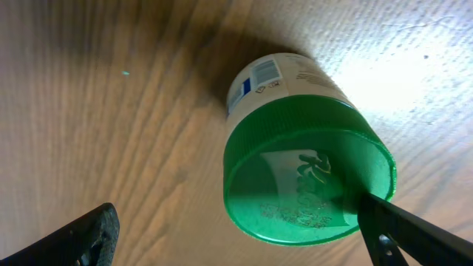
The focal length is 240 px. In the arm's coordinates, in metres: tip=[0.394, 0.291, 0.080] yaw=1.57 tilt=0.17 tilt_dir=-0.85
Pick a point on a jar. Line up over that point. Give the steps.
Jar: at (303, 170)
Going straight down, the gripper lands at: (235, 211)
Error right in the picture ≈ 0.025 m
Error up in the picture ≈ 0.020 m
Picture right, in the arm's axes = (cos(yaw), sin(yaw)) = (cos(1.57), sin(1.57)) = (0.001, 1.000)
Picture up, in the arm's axes = (-sin(yaw), cos(yaw)) = (-1.000, 0.001)
Move = error right × picture right + error up × picture up = 0.025 × (0.001, 1.000) + 0.020 × (-1.000, 0.001) = (-0.020, 0.025) m
New position = tip + move = (0.394, 0.291) + (-0.020, 0.025) = (0.374, 0.316) m
Distance to move = √((-0.020)² + 0.025²) = 0.032 m
Already lined up (within 0.02 m)? 0.032 ≥ 0.02, so no
